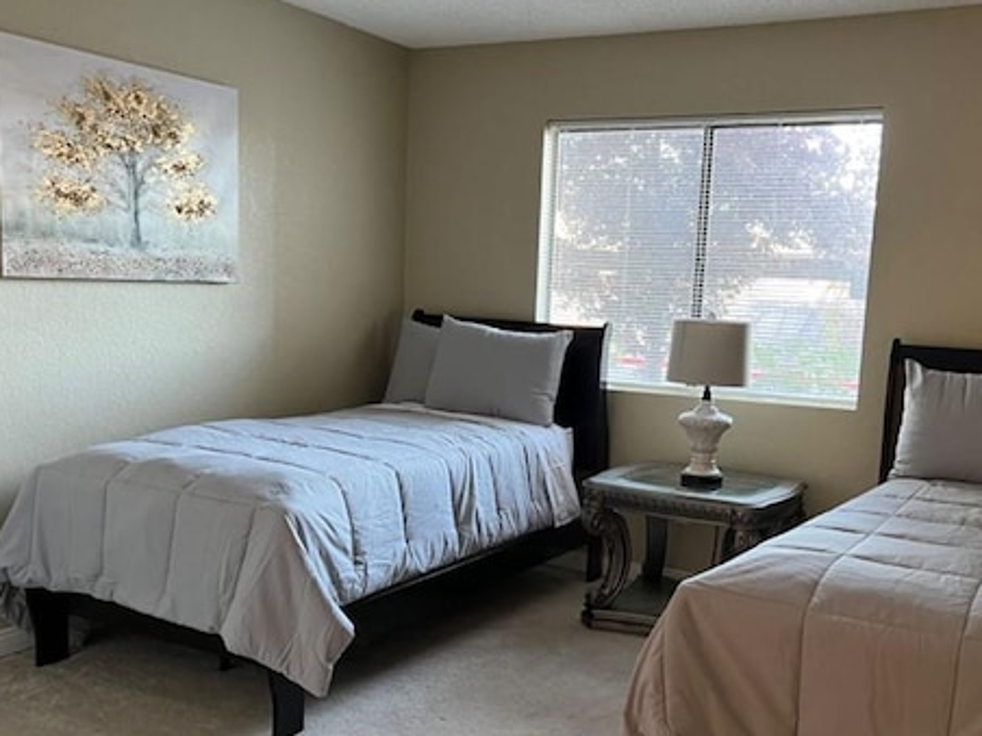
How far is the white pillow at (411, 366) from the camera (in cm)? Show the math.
Endpoints: (422, 322), (403, 403)
Real size: about 38.2 cm
Apparent size = sqrt((422 - 403)^2 + (403 - 322)^2) = 83 px
Focal length: about 990 px
Depth = focal length * real size / apparent size = 990 * 38.2 / 83 = 455.6 cm
